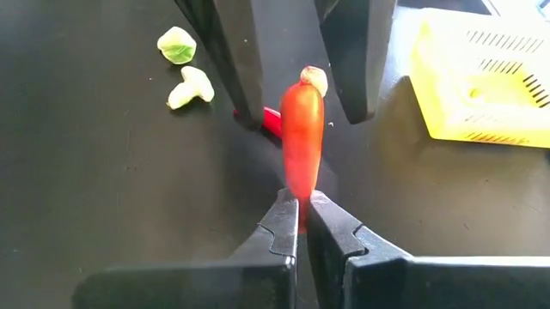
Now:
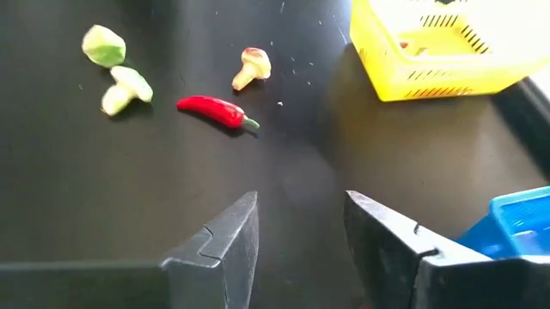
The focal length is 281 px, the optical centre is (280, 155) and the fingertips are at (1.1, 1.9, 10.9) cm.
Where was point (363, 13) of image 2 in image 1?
[427, 49]
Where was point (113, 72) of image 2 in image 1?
[184, 71]
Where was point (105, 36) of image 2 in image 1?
[180, 37]
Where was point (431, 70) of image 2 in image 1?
[489, 117]
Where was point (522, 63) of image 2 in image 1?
out of view
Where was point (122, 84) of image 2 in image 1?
[189, 82]
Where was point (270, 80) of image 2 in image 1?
[324, 99]
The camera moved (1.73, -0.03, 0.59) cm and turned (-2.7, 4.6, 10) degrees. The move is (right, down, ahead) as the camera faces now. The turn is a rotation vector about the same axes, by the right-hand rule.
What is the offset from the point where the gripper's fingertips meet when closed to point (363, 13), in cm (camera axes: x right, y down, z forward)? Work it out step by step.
Same point in image 1: (427, 49)
Lens distortion: small
With the camera's turn undone = (427, 49) rotated by (2.7, -4.6, -10) degrees = (381, 16)
Shift in x = 381 − 363 = 18 px
Pixels from centre = 381 − 280 = 101 px
Depth = (focal length × move right − pixels from centre × move ahead) / shift = (281 × 1.73 − 101 × 0.59) / 18 = (486.13 − 59.59) / 18 = 426.54 / 18 = 23.7 cm
Right of the camera ≈ 7.1 cm
Down from the camera ≈ -12.1 cm
From the fingertips = (right, down, depth) − fingertips = (7.1, -12.1, 23.7) − (1.1, 1.9, 10.9) = (6.0, -14.0, 12.8) cm
Would the fingertips close on that exact spot? no
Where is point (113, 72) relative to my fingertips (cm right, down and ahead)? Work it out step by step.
Same point in image 1: (184, 71)
Lens distortion: small
With the camera's turn undone = (184, 71) rotated by (2.7, -4.6, -10) degrees = (141, 74)
Shift in x = 141 − 113 = 28 px
Pixels from centre = 141 − 280 = -139 px
Depth = (focal length × move right − pixels from centre × move ahead) / shift = (281 × 1.73 − (-139) × 0.59) / 28 = (486.13 − (-82.01)) / 28 = 568.14 / 28 = 20.3 cm
Right of the camera ≈ -12.2 cm
Down from the camera ≈ -6.1 cm
From the fingertips = (right, down, depth) − fingertips = (-12.2, -6.1, 20.3) − (1.1, 1.9, 10.9) = (-13.3, -8.0, 9.4) cm
Would the fingertips close on that exact spot? no
